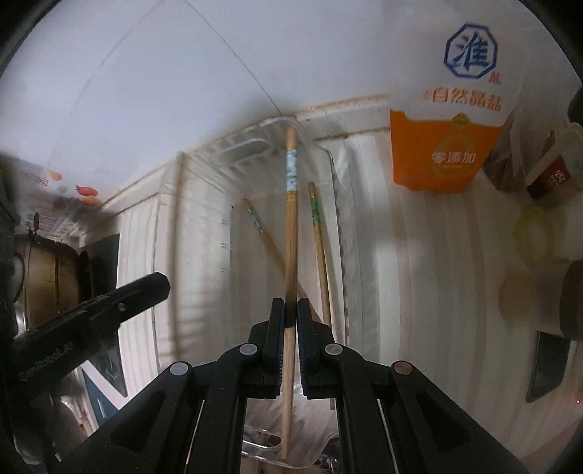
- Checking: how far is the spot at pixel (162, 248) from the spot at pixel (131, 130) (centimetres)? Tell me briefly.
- Close to 19.3 cm.
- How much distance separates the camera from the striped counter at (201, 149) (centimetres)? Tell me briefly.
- No striped counter in view, so I can't say.
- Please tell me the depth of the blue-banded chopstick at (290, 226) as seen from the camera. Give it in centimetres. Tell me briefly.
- The depth is 12.5 cm.
